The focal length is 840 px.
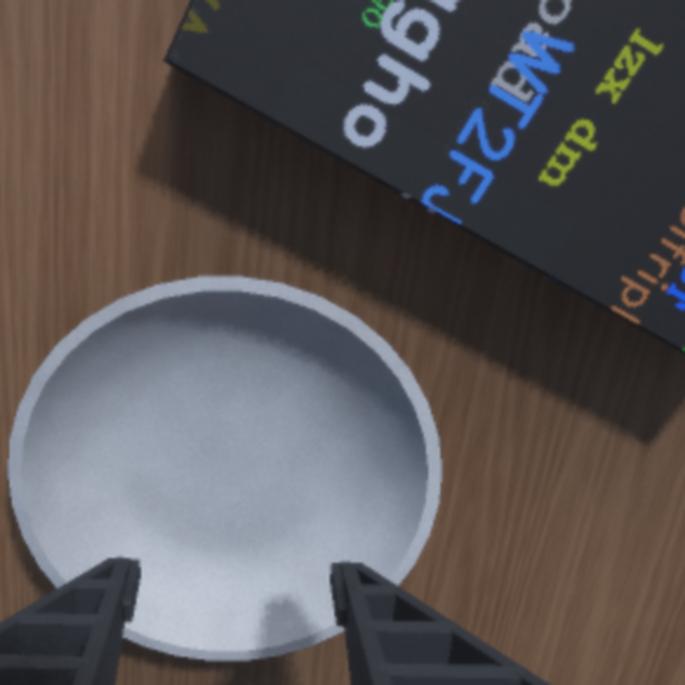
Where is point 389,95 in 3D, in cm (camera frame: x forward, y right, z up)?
(16.0, 0.8, 4.4)

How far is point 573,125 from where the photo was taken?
16.6cm

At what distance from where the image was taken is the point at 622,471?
0.22 metres

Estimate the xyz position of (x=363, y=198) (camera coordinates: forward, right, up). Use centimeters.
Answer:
(19.1, 0.4, 3.1)

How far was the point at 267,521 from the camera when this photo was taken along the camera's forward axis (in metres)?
0.21

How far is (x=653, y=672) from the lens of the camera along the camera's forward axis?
24.2cm

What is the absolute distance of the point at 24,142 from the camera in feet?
0.58

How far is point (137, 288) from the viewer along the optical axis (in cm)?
19.1

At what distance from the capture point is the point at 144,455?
0.20 meters

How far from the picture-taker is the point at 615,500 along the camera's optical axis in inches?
8.75
